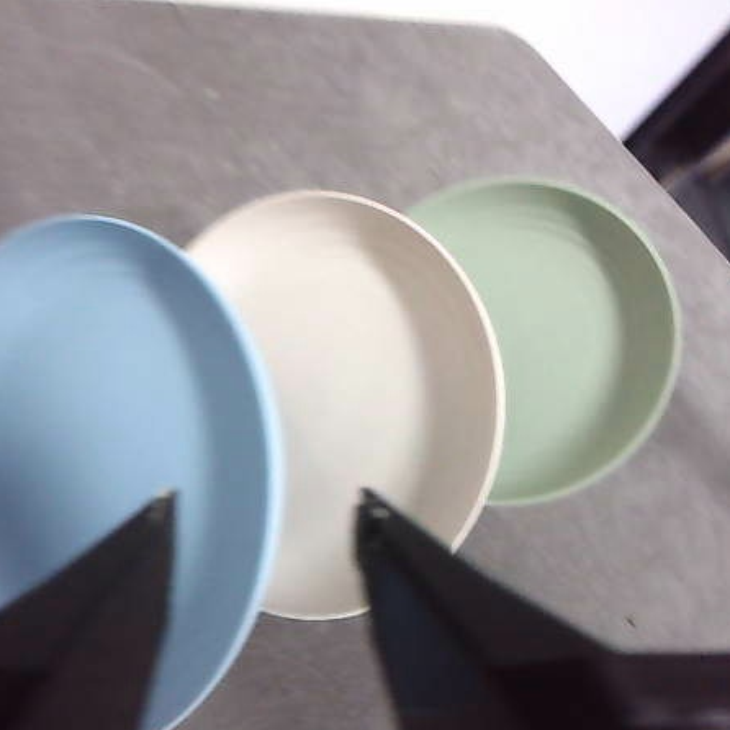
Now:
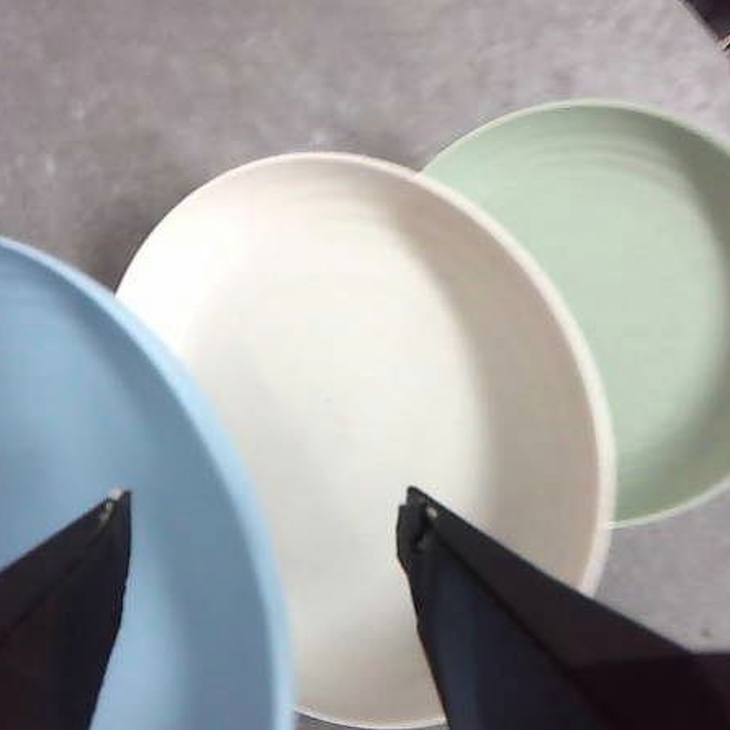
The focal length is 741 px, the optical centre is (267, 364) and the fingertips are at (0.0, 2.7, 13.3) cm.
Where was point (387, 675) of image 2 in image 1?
[334, 583]
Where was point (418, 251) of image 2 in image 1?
[386, 265]
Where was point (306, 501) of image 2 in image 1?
[289, 464]
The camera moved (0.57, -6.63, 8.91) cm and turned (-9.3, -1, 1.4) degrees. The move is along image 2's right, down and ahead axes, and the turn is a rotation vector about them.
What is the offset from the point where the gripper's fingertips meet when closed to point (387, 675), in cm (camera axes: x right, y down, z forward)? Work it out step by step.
Match in image 1: (334, 583)
Lens distortion: small
Corrected for the turn = (334, 583) rotated by (9.3, 1, -1.4) degrees = (348, 456)
Shift in y = 456 − 675 = -219 px
Pixels from centre = 456 − 364 = 92 px
Depth = (focal length × move down − pixels from centre × move ahead) ÷ shift = (741 × (-6.63) − 92 × 8.91) ÷ (-219) = (-4912.83 − 819.72) ÷ (-219) = -5732.55 ÷ (-219) = 26.2 cm
Right of the camera = (x − centre x) × depth ÷ focal length = (387 − 267) × 26.2 ÷ 741 = 4.2 cm
Down from the camera = (y − centre y) × depth ÷ focal length = (675 − 364) × 26.2 ÷ 741 = 11.0 cm
From the fingertips = (right, down, depth) − fingertips = (4.2, 11.0, 26.2) − (0.0, 2.7, 13.3) = (4.2, 8.3, 12.9) cm
Would the fingertips close on that exact spot? no
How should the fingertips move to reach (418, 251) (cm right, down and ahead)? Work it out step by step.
Match in image 1: (386, 265)
Lens distortion: small
Corrected for the turn = (386, 265) rotated by (9.3, 1, -1.4) degrees = (400, 135)
Shift in y = 135 − 251 = -116 px
Pixels from centre = 135 − 364 = -229 px
Depth = (focal length × move down − pixels from centre × move ahead) ÷ shift = (741 × (-6.63) − (-229) × 8.91) ÷ (-116) = (-4912.83 − (-2040.39)) ÷ (-116) = -2872.44 ÷ (-116) = 24.8 cm
Right of the camera = (x − centre x) × depth ÷ focal length = (418 − 267) × 24.8 ÷ 741 = 5.1 cm
Down from the camera = (y − centre y) × depth ÷ focal length = (251 − 364) × 24.8 ÷ 741 = -3.8 cm
From the fingertips = (right, down, depth) − fingertips = (5.1, -3.8, 24.8) − (0.0, 2.7, 13.3) = (5.1, -6.5, 11.5) cm
Would the fingertips close on that exact spot? no
